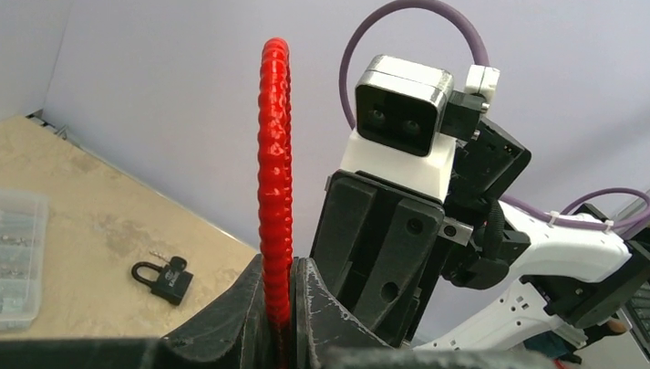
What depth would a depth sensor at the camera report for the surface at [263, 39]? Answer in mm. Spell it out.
six hundred sixty-nine millimetres
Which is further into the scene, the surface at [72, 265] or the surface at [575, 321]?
the surface at [72, 265]
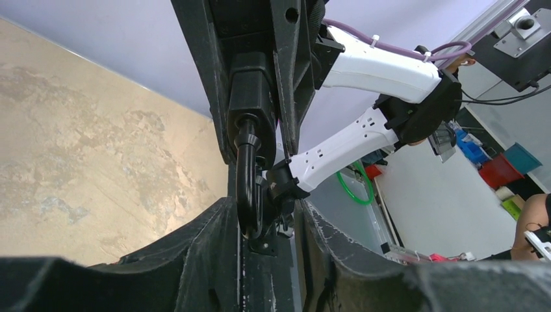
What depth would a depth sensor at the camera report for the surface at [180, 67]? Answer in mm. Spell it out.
six hundred eighty millimetres
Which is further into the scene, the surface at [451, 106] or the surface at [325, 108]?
the surface at [325, 108]
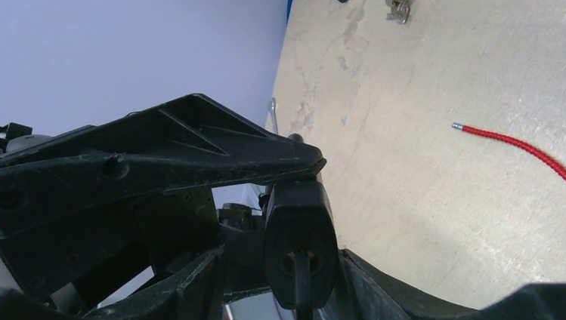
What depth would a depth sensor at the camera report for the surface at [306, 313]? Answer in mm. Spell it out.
one hundred eight millimetres
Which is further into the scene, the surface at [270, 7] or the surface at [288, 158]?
the surface at [270, 7]
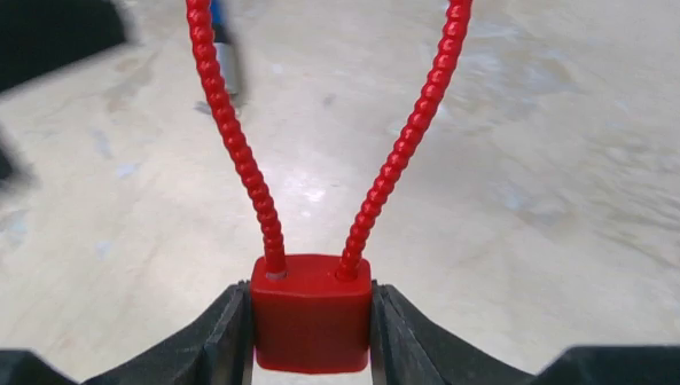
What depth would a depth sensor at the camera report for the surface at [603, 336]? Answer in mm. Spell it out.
two hundred eighty-five millimetres
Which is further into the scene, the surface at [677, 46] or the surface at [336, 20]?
the surface at [336, 20]
